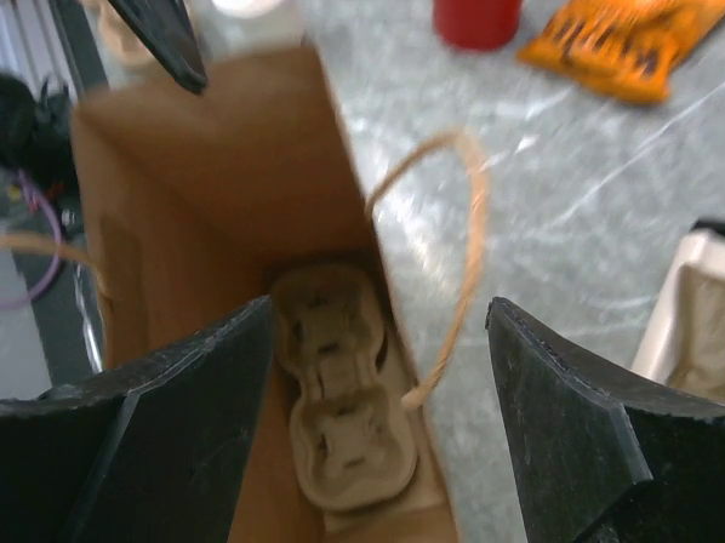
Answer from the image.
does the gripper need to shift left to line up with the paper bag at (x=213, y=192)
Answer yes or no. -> Yes
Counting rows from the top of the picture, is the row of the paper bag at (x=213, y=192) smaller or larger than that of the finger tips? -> Smaller
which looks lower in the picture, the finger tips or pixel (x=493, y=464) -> Pixel (x=493, y=464)
